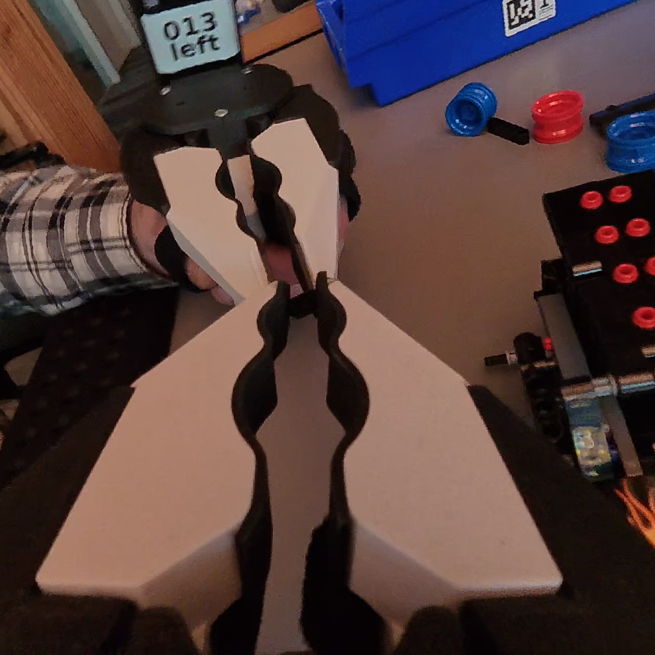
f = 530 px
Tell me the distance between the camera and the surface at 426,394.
93 mm.
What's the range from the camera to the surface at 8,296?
372 mm.
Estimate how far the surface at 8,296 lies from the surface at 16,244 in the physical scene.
42 mm.
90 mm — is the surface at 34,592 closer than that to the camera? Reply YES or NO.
YES.
